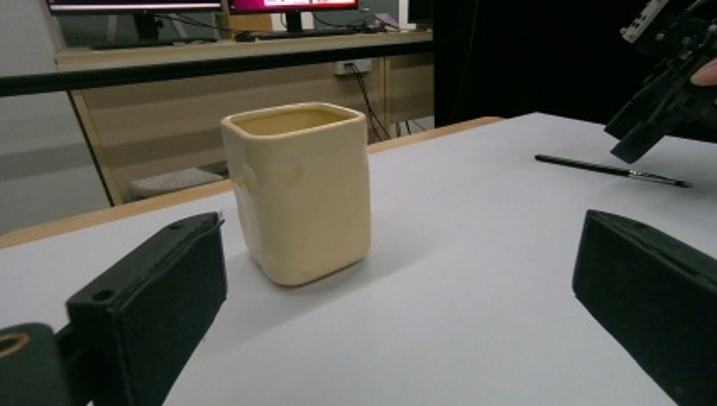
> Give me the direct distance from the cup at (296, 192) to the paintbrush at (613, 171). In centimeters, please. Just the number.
37.5
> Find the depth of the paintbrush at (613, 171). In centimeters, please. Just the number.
41.0
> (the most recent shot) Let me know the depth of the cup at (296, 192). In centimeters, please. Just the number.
22.3
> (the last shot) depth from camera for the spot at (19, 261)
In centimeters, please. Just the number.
31.0
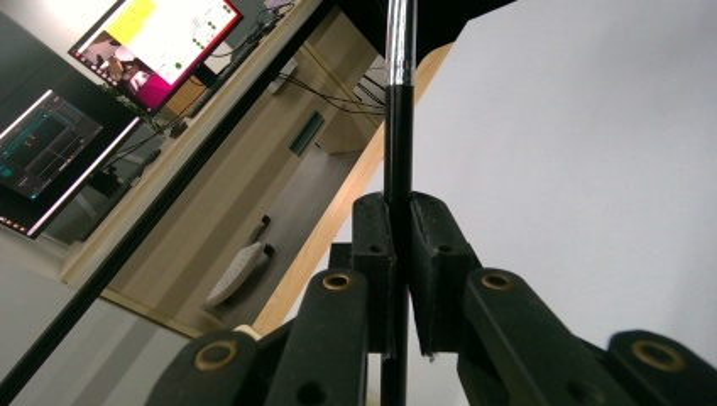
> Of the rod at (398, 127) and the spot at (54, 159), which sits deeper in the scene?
spot at (54, 159)
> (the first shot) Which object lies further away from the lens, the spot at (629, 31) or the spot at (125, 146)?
spot at (125, 146)
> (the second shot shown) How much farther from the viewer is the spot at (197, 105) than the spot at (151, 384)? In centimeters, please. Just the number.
25.0
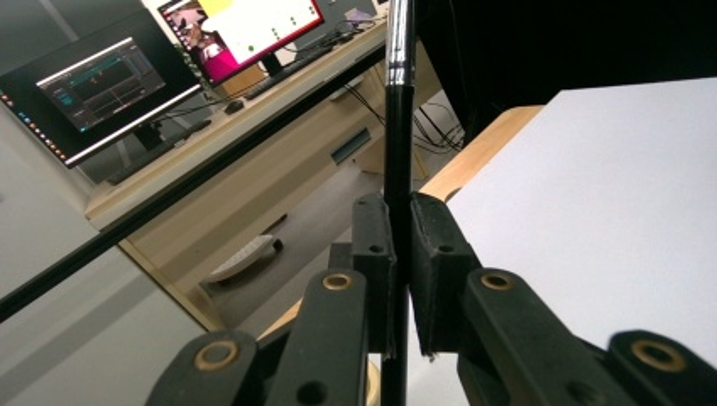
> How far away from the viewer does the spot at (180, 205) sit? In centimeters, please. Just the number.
127.7
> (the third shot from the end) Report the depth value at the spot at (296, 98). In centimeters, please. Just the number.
153.0
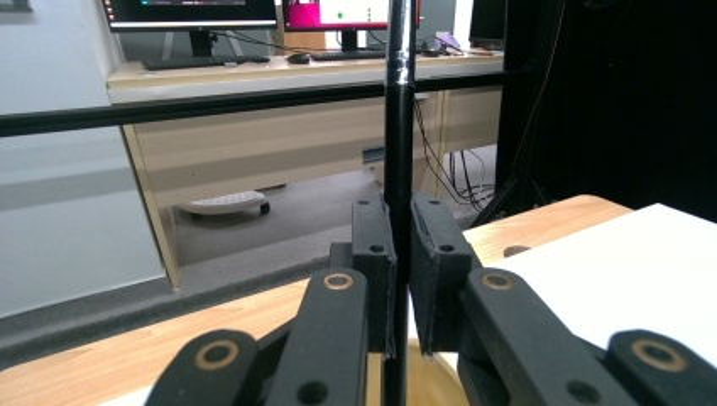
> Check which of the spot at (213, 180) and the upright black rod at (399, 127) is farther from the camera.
spot at (213, 180)
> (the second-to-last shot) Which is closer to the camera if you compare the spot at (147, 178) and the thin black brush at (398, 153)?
thin black brush at (398, 153)
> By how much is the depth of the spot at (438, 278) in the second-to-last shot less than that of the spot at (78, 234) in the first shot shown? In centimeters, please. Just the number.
27.0
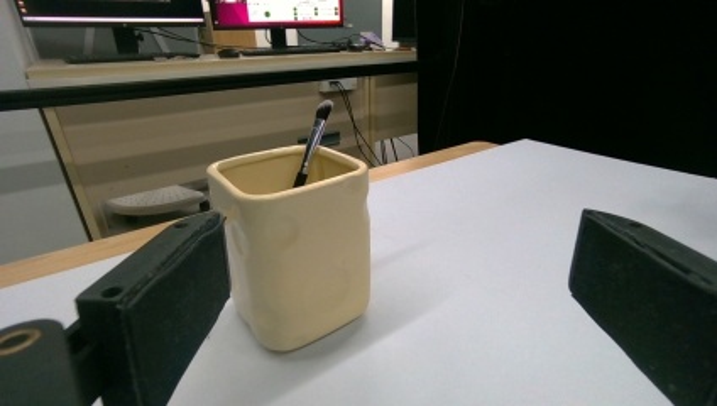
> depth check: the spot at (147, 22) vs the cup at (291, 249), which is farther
spot at (147, 22)
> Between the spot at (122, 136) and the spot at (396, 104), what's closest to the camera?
spot at (122, 136)
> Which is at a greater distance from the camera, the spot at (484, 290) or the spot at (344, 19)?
spot at (344, 19)
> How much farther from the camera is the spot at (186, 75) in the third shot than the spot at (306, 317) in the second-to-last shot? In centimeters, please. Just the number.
148.7
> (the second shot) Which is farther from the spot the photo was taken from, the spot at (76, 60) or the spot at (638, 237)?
spot at (76, 60)
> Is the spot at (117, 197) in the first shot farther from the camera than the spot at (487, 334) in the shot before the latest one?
Yes
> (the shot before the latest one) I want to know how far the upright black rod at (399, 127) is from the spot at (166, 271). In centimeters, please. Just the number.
144.7
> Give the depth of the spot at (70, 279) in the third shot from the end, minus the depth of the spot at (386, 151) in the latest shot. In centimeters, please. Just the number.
-89.1
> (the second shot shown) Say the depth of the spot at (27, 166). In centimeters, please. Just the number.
132.8
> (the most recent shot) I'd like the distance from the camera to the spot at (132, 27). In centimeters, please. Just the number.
147.0
